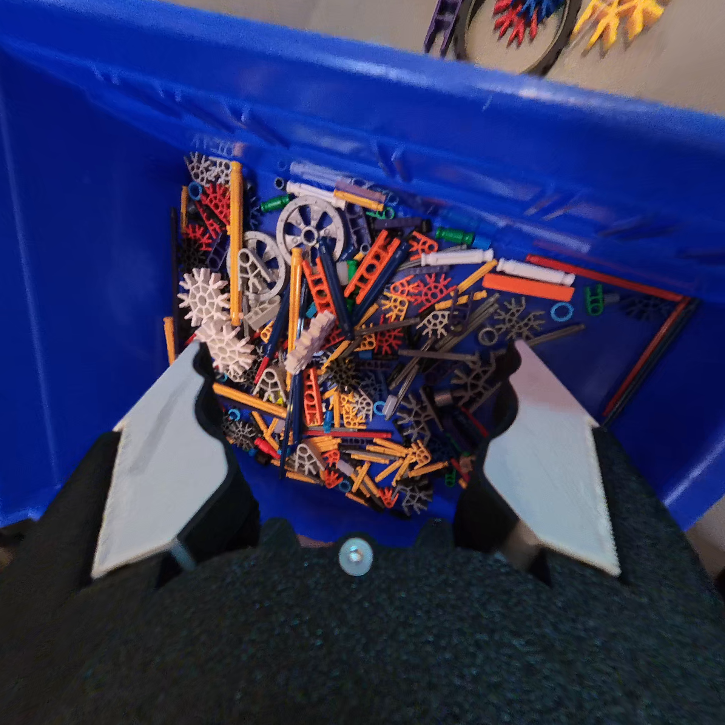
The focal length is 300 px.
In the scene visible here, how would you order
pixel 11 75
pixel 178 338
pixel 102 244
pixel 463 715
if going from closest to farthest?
pixel 463 715 → pixel 11 75 → pixel 102 244 → pixel 178 338

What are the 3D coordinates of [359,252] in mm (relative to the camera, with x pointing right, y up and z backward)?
(-2, 59, -163)

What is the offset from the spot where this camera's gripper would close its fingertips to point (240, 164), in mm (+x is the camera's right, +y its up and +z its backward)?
(-63, 86, -5)

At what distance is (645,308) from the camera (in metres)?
0.14

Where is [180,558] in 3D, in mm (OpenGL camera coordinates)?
(-34, -37, -57)

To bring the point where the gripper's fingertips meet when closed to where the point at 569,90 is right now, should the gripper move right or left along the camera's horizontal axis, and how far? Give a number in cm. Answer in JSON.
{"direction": "right", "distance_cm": 3.4}

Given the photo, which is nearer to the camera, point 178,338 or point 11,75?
point 11,75

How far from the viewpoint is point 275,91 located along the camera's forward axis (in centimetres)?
7.3

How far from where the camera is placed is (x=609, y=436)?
0.08 m

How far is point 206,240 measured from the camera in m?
0.18

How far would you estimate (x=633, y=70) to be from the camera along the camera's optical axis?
11.9cm

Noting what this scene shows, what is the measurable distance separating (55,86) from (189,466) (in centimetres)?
15.7

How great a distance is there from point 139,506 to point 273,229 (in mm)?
152

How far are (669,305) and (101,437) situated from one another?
216 millimetres

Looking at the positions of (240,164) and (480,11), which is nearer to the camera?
(480,11)

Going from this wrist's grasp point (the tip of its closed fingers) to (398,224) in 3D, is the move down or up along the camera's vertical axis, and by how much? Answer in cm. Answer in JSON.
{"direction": "up", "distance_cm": 5.2}

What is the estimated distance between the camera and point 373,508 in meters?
0.21

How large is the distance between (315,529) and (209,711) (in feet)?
0.55

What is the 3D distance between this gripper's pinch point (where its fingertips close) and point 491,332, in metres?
0.07

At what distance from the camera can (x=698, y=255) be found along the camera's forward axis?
0.283 ft

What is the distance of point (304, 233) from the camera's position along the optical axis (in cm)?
16.3

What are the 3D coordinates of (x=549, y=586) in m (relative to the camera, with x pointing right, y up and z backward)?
(0.031, -0.038, -0.051)

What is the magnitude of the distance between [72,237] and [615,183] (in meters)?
0.20

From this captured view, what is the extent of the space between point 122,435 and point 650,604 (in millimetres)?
115

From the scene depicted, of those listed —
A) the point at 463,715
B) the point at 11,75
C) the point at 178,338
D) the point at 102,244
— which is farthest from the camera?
the point at 178,338

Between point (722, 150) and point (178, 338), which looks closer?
point (722, 150)

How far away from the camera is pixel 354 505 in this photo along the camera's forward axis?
0.698ft
